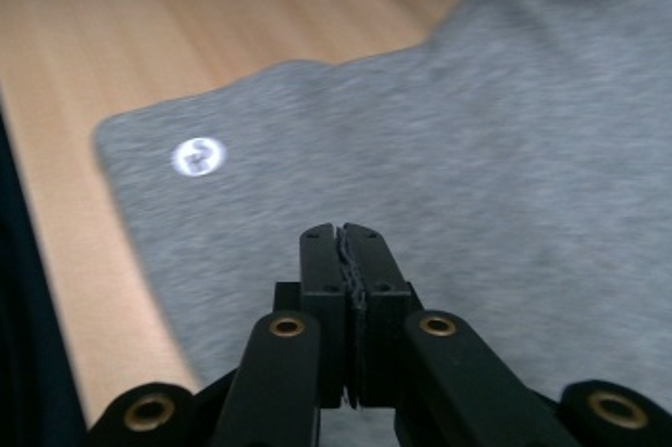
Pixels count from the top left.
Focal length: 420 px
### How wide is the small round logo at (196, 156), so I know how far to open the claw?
0.020 m.

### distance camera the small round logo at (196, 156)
0.155 m.

